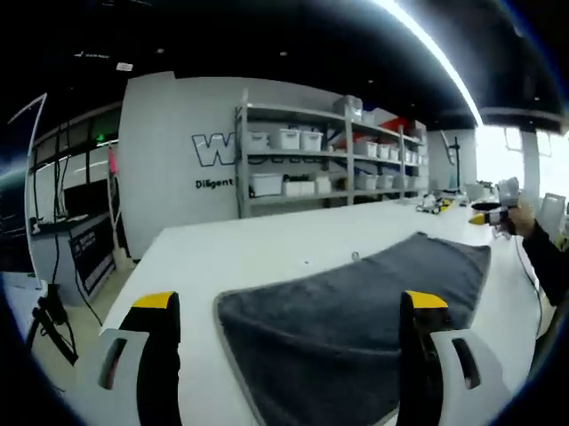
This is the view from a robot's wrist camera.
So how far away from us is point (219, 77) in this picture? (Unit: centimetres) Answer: about 216.0 cm
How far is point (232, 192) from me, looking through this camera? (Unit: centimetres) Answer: about 257.6 cm
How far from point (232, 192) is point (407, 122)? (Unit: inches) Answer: about 194.0 in
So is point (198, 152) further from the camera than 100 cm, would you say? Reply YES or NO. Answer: YES
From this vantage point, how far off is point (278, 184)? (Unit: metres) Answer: about 2.468 m
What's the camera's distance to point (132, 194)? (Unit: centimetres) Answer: about 185.3 cm
